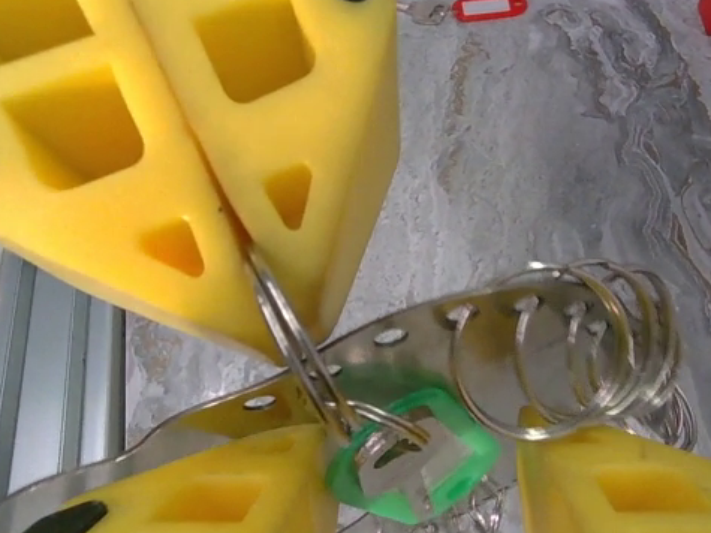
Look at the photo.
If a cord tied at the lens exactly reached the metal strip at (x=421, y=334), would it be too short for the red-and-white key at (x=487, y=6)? yes
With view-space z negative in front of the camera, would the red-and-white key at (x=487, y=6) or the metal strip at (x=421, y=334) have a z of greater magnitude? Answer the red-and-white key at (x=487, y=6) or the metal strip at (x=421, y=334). the red-and-white key
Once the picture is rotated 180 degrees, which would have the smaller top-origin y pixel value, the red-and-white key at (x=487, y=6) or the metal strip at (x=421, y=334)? the metal strip
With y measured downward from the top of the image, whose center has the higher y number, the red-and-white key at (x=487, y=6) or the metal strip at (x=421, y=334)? the metal strip
